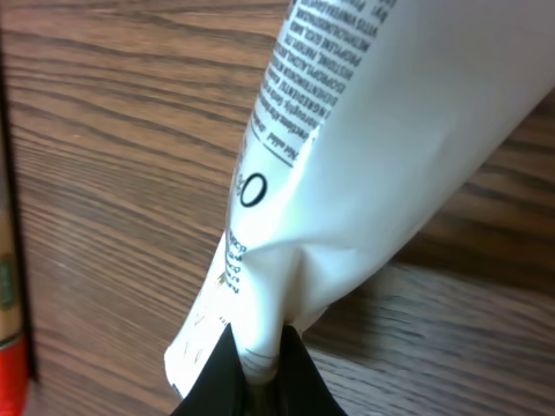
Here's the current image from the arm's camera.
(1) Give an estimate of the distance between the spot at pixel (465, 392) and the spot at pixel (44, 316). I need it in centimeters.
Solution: Approximately 21.2 cm.
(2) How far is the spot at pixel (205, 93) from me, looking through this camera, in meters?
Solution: Approximately 0.121 m.
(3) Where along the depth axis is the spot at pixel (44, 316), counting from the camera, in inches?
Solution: Approximately 8.2 in.
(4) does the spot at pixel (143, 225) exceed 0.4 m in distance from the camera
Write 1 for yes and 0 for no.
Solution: 0
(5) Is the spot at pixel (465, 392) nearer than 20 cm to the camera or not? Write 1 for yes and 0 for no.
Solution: 1
